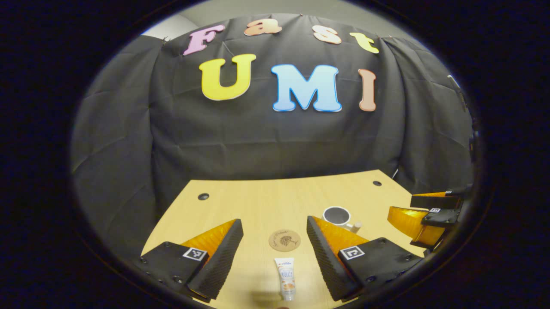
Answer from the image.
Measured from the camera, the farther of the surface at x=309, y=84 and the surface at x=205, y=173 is the surface at x=205, y=173.
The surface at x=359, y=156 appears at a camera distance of 31.8 inches.
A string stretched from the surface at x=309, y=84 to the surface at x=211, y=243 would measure 33.6 inches.
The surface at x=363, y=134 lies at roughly 30.0 inches from the camera.
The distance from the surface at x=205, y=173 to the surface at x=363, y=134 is 43.7 inches.
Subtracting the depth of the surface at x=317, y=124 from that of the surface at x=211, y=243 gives -27.1 inches.
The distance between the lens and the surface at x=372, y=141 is 30.5 inches.
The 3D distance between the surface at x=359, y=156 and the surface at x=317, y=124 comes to 15.4 inches.
